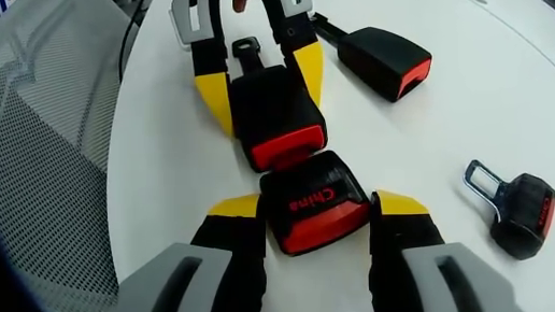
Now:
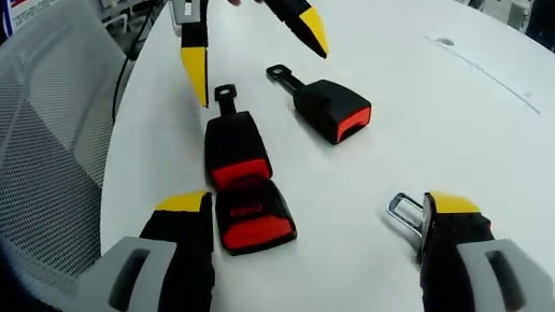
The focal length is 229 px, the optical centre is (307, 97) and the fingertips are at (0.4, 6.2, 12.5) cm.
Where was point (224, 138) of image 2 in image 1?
[261, 99]
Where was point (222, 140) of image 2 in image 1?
[259, 103]
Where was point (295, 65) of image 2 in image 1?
[328, 12]
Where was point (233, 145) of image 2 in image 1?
[276, 111]
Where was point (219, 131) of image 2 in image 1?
[253, 92]
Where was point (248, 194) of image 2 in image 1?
[309, 175]
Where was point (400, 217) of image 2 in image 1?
[476, 188]
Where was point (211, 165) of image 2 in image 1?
[248, 139]
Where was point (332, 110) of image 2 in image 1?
[391, 61]
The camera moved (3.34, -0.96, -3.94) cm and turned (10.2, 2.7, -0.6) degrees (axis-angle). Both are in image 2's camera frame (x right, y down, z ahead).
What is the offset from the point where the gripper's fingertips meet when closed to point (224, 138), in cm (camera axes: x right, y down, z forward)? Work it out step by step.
In image 1: (261, 99)
Lens distortion: too large to triangulate
Depth ~ 17.5 cm
Right of the camera ~ -6.8 cm
Down from the camera ~ 3.3 cm
From the fingertips = (right, down, depth) - fingertips = (-6.8, 3.3, 17.5) - (0.4, 6.2, 12.5) = (-7.2, -2.9, 5.0) cm
Between the fingers? no
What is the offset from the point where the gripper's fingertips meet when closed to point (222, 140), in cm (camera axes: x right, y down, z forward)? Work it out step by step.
In image 1: (259, 103)
Lens distortion: too large to triangulate
Depth ~ 17.3 cm
Right of the camera ~ -6.9 cm
Down from the camera ~ 3.4 cm
From the fingertips = (right, down, depth) - fingertips = (-6.9, 3.4, 17.3) - (0.4, 6.2, 12.5) = (-7.3, -2.8, 4.8) cm
Between the fingers? no
